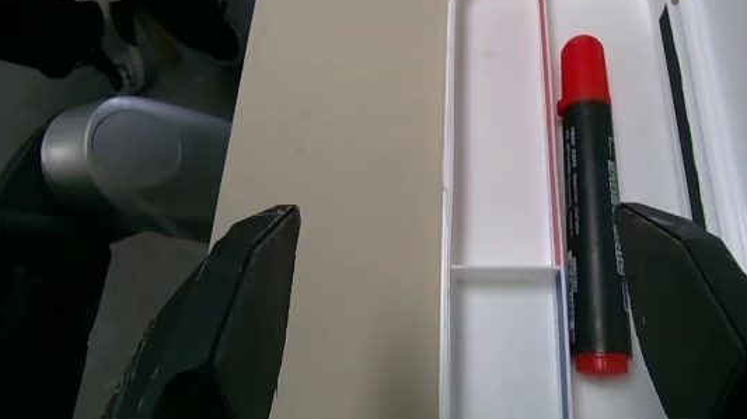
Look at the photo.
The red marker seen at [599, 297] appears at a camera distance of 16.4 cm.
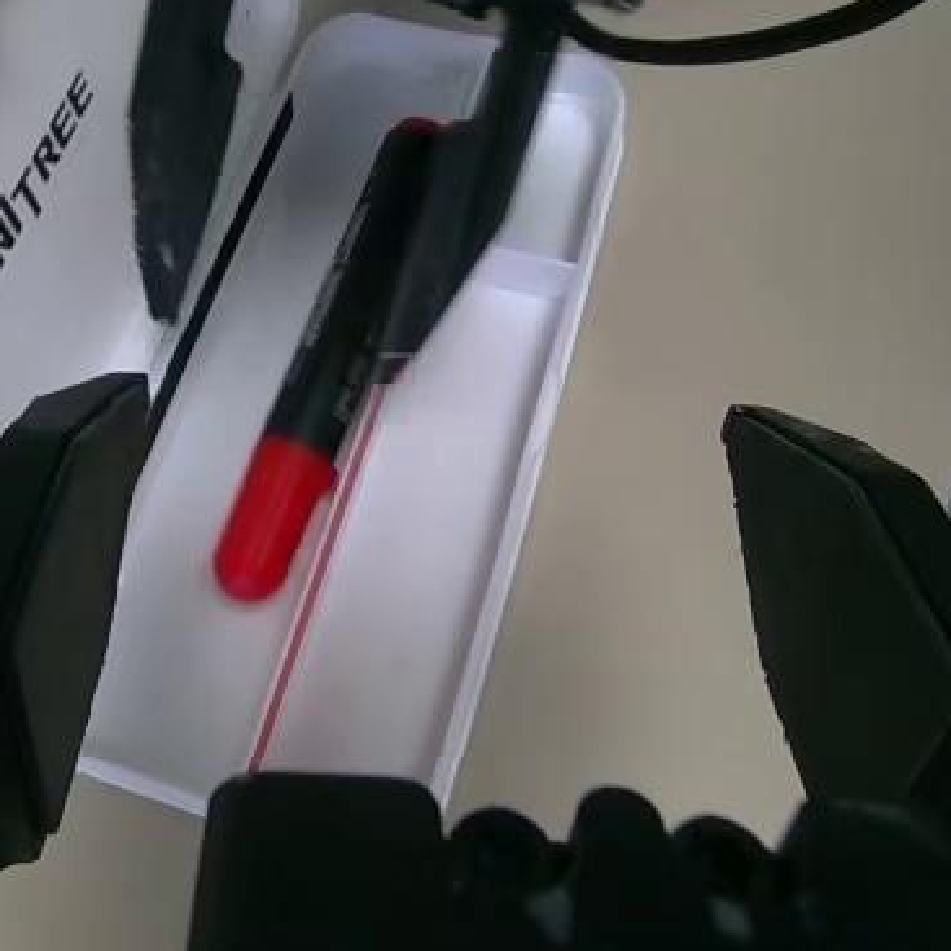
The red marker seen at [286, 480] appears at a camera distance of 21.3 cm.
